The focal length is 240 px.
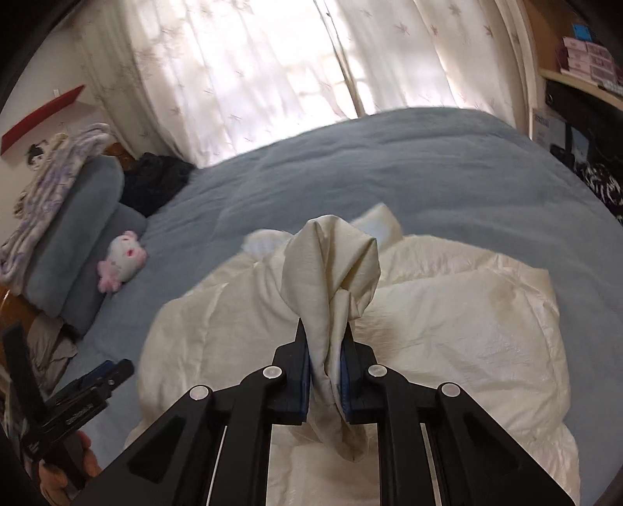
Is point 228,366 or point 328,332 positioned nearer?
point 328,332

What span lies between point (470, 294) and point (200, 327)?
0.330 meters

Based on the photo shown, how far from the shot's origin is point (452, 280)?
0.777ft

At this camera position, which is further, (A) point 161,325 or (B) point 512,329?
(A) point 161,325

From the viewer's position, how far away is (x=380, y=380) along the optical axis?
7.0cm

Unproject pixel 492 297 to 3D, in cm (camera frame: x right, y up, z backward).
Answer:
(19.3, -3.6, -20.8)

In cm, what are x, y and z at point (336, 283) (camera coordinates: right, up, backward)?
(0.9, -0.8, -10.6)

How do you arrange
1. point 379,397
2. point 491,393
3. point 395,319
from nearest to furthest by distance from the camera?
point 379,397
point 491,393
point 395,319

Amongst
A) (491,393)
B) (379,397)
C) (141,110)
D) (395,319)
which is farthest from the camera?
(141,110)

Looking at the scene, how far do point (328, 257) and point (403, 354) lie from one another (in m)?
0.143

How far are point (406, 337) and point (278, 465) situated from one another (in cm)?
17.3

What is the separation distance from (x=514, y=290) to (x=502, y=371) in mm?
99

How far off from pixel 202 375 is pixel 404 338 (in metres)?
0.224

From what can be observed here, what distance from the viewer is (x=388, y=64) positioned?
0.861 m

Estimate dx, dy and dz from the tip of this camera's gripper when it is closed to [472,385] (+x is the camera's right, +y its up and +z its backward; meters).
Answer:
(0.137, -0.070, -0.030)

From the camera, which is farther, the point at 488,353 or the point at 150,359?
the point at 150,359

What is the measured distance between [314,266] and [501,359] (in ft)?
0.680

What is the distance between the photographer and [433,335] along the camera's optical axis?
20.3 cm

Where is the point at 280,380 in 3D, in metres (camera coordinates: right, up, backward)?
(-0.012, -0.038, -0.072)

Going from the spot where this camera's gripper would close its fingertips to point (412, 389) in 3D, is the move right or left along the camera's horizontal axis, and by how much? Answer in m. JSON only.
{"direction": "right", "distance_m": 0.032}

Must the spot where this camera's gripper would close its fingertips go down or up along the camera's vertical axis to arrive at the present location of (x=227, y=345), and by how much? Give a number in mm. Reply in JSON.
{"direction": "down", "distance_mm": 56}

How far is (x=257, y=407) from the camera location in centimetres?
5.9

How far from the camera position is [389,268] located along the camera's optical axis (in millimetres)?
274

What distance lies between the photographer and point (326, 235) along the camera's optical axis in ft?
0.370

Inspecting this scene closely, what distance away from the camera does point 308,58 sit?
0.931 meters

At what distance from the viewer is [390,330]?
21.9 centimetres

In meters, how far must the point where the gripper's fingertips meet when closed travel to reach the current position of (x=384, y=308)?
0.130
